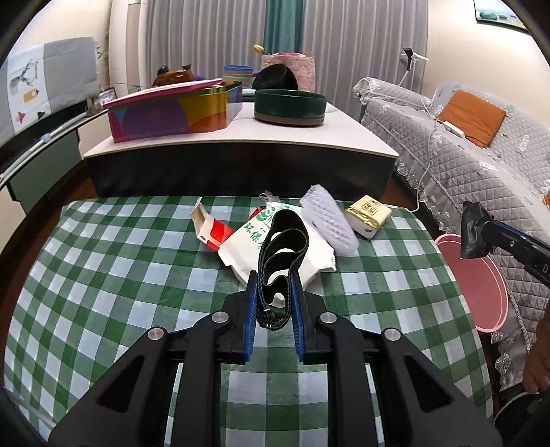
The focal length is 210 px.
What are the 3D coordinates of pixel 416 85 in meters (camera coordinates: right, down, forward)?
(1.519, -1.482, 1.516)

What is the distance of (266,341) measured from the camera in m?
0.176

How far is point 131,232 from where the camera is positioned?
0.267 metres

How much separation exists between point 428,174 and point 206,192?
3.075 feet

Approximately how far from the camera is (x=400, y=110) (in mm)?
988

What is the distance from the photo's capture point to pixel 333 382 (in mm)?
47

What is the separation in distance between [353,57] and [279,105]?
1.980 m

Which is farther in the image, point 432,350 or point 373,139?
point 373,139

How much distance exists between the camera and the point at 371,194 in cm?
34.5

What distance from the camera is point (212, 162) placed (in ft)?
1.000

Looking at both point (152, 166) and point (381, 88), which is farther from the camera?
point (381, 88)

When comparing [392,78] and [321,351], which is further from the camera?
[392,78]

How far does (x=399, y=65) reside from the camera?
1.434m

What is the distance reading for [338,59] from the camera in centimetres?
151.0

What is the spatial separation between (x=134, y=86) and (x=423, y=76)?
110.72 inches

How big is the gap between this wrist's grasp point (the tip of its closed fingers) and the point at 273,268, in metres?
0.016

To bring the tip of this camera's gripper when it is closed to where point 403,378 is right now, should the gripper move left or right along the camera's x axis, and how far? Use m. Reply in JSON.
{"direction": "right", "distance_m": 0.038}

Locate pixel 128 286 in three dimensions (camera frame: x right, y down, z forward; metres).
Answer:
(-0.176, 0.075, 0.201)

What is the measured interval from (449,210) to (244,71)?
37.93 inches

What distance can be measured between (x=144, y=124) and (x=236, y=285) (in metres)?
0.309

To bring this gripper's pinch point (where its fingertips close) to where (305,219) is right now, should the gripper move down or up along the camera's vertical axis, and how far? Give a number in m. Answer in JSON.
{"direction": "up", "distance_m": 0.040}

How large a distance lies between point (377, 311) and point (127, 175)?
0.437 m

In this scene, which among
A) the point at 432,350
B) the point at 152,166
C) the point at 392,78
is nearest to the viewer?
the point at 432,350

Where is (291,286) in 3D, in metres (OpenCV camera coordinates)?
(0.008, 0.031, 0.102)

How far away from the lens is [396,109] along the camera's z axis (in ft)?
3.299

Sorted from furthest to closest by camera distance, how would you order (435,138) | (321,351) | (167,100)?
(435,138)
(167,100)
(321,351)

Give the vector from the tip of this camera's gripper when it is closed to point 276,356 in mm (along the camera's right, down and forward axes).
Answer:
(2, 85, 35)
